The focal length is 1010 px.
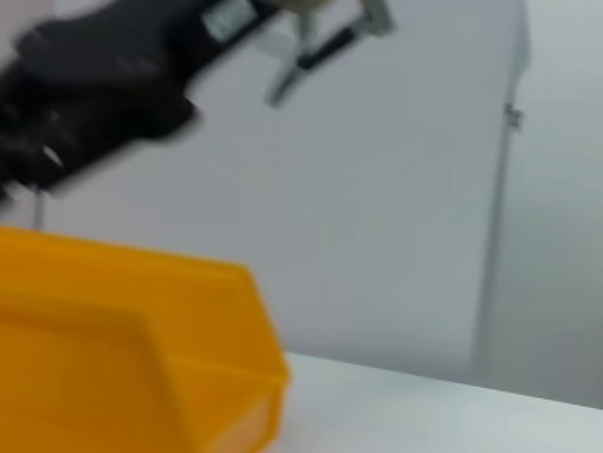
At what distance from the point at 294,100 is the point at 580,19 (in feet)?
6.61

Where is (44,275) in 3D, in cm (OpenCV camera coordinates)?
(-15.8, 3.0, 62.6)

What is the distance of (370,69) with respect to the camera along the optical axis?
86.1 centimetres

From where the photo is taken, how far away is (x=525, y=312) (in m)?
2.86

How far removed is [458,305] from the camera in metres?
0.87

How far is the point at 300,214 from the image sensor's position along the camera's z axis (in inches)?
35.04

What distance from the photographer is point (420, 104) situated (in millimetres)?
857

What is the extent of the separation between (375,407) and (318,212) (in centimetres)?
20.0

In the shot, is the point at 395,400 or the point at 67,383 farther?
the point at 395,400

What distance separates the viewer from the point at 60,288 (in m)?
0.62

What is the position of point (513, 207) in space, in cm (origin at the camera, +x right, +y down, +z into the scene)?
(59.0, -5.3, 281.9)

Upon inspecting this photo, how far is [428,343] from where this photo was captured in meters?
0.88

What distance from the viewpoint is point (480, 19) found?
0.84 m

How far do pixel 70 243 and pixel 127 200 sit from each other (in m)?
0.30

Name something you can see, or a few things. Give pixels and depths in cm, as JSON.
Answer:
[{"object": "yellow trash can", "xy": [70, 368], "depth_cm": 48.4}]

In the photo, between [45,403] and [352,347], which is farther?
[352,347]

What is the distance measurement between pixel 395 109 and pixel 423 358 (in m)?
0.22

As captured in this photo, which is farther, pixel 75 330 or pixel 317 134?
pixel 317 134
